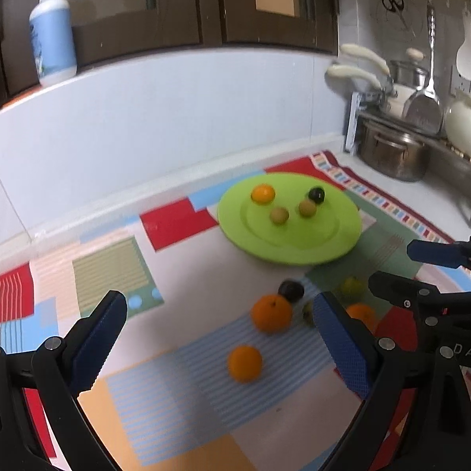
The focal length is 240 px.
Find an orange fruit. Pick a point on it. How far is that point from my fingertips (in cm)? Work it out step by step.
Where the fingertips would meet: at (219, 289), depth ≈ 13.1 cm
Orange fruit: at (271, 313), depth ≈ 21.0 cm
Forward = object depth − fingertip depth = 21.0 − 13.1 = 7.9 cm
Right of the fingertips ≈ 4.8 cm
Down from the fingertips ≈ 4.6 cm
Total distance = √(forward² + right² + down²) = √(7.9² + 4.8² + 4.6²) = 10.3 cm
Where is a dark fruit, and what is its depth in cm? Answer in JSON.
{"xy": [291, 290], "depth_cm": 24.0}
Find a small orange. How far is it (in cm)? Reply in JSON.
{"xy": [242, 363], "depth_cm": 18.0}
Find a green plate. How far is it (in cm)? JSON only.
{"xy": [326, 237], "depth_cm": 31.8}
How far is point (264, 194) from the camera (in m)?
0.373
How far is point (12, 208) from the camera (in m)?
0.262
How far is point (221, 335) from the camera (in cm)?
22.8
